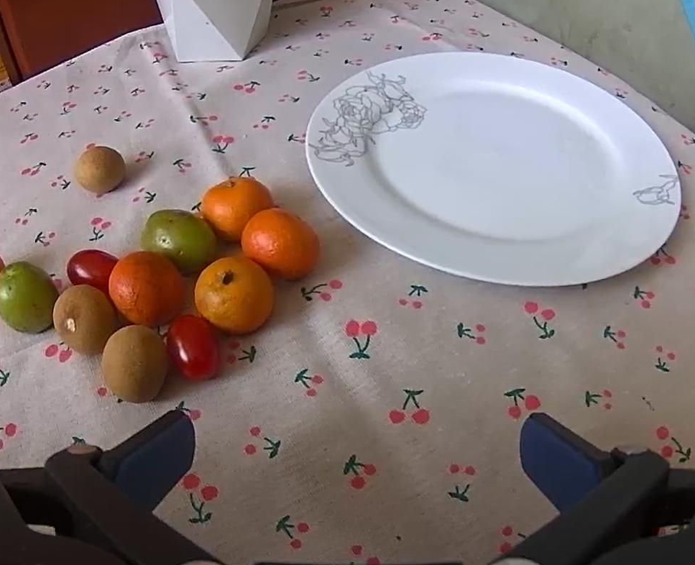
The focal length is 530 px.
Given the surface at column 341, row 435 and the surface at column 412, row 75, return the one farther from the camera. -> The surface at column 412, row 75
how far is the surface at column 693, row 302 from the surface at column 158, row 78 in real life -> Approx. 14.8 inches
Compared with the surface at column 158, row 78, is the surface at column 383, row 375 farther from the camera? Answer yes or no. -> No
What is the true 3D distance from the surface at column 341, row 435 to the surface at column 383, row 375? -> Approx. 1.2 inches
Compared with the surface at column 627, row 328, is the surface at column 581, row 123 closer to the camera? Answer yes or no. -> No
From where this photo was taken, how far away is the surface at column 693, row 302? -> Approx. 8.6 inches
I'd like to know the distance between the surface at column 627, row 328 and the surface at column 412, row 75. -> Approx. 8.1 inches
